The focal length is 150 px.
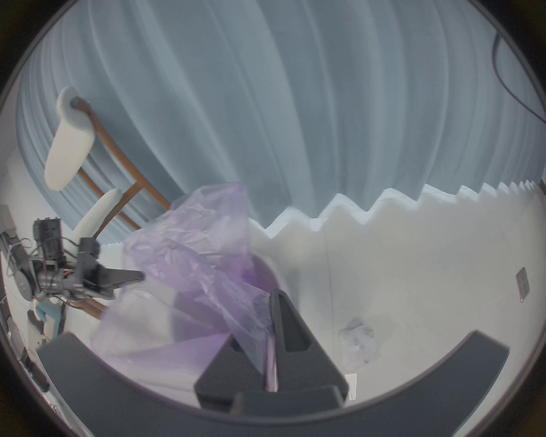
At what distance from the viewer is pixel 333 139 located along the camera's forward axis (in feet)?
1.180

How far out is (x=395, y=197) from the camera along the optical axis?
441mm

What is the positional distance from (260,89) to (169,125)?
26.9 centimetres

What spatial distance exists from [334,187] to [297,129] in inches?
10.67

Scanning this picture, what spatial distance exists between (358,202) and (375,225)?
10.2 cm

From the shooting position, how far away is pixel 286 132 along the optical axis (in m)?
0.330

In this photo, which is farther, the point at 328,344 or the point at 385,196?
the point at 385,196

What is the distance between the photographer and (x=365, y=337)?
8.56 inches

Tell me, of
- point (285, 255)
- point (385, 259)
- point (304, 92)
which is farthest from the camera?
point (285, 255)

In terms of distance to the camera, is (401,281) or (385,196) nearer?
(401,281)

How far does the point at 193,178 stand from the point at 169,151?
0.381 ft

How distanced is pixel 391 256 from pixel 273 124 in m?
0.488

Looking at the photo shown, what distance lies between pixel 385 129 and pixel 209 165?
0.505 m

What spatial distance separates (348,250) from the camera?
41.4 centimetres

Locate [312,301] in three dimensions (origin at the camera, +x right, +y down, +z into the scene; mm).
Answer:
(110, 226, 363)

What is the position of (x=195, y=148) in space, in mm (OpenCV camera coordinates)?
(-237, -217, 393)

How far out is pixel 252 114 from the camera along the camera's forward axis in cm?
31.5

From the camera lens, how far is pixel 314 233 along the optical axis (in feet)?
1.630

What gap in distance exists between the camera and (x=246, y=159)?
0.364 m

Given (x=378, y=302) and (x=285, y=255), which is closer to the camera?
(x=378, y=302)

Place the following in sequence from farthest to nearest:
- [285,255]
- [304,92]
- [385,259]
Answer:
[285,255] → [385,259] → [304,92]

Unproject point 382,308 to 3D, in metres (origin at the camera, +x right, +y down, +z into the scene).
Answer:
(0.273, 0.223, 0.276)

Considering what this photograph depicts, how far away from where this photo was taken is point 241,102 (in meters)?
0.286
